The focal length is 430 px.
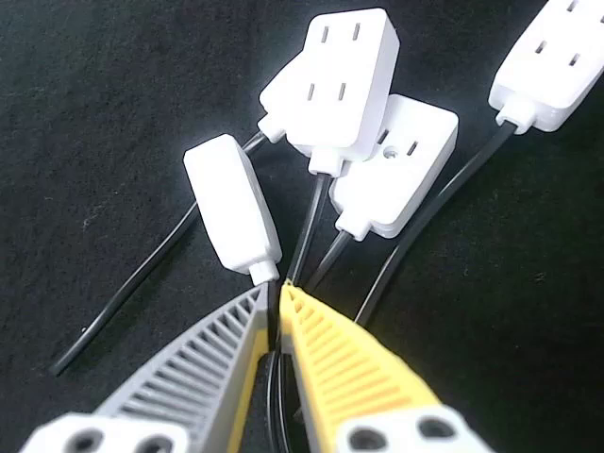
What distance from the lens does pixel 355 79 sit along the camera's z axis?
147mm

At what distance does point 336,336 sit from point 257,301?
0.024 m

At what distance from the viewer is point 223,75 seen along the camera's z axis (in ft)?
0.712

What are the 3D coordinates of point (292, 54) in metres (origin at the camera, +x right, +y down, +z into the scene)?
(0.000, -0.082, 0.211)

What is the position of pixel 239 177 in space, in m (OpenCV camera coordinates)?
(-0.020, -0.016, 0.162)

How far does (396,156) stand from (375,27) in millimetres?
44

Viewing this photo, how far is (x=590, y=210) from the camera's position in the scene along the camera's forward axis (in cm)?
15.4

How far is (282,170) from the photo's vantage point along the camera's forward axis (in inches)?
7.46

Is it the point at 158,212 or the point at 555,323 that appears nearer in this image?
the point at 555,323

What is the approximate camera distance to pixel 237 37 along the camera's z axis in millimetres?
223

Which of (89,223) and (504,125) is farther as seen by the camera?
(89,223)

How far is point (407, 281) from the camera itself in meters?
0.161

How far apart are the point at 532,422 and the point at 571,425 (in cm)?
1.1

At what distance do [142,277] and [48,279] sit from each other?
4.9 centimetres

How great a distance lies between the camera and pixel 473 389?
0.473 ft

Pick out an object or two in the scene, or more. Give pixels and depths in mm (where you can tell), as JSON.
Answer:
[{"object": "side-lying socket", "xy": [231, 209], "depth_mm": 158}, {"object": "black socket cord", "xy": [276, 348]}]

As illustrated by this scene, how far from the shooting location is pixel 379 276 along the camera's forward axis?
0.163 m
